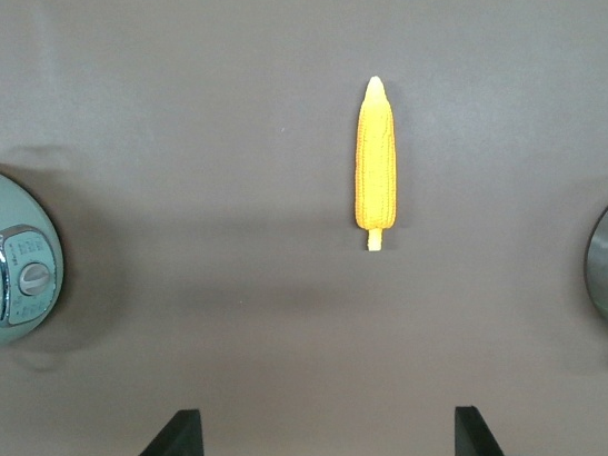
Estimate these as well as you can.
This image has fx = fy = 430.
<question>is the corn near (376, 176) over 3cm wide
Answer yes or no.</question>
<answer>yes</answer>
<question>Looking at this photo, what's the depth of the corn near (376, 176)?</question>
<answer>0.510m</answer>
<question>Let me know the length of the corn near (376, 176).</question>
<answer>0.208m</answer>
